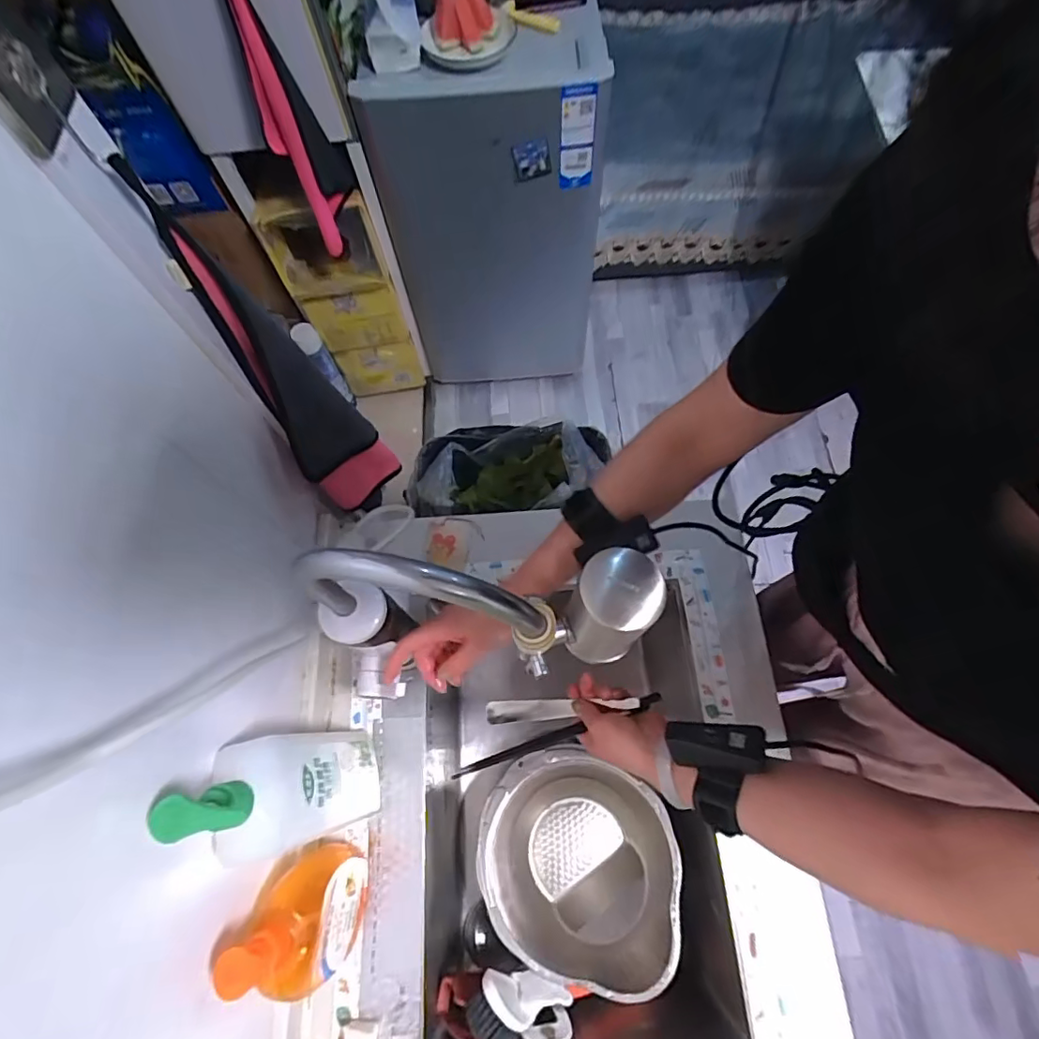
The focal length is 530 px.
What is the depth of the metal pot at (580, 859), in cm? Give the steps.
Opposite edges: (581, 747), (583, 988)
Physical size: about 29.5 cm
Size in the image = sqrt((583 - 581)^2 + (988 - 747)^2) = 241 px
Distance from the camera = focal length * physical size / size in the image = 530 * 29.5 / 241 = 64.9 cm
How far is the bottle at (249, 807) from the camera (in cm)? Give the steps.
Opposite edges: (147, 828), (378, 770)
Physical size: about 20.5 cm
Size in the image = sqrt((378 - 147)^2 + (828 - 770)^2) = 238 px
Distance from the camera = focal length * physical size / size in the image = 530 * 20.5 / 238 = 45.7 cm
